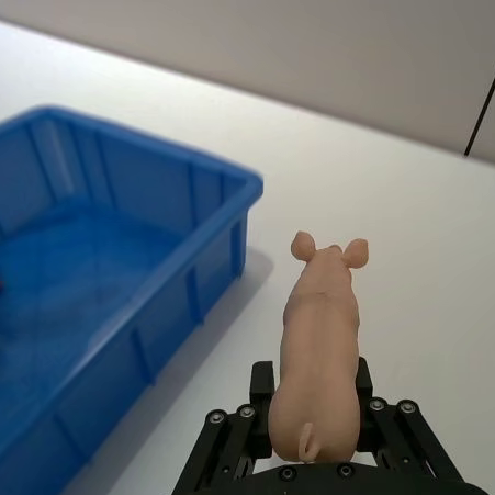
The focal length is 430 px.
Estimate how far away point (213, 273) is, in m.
0.26
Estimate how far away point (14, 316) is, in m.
0.26
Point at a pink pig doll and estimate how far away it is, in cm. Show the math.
Position in the image: (319, 341)
Endpoints: (280, 345), (358, 349)
Size in pixels = √((358 − 280)² + (349 − 345)²) = 78 px
Real size ≈ 2.8 cm
Depth = focal length × real size / size in pixels = 430 × 2.8 / 78 = 15.4 cm
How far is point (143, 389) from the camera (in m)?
0.23
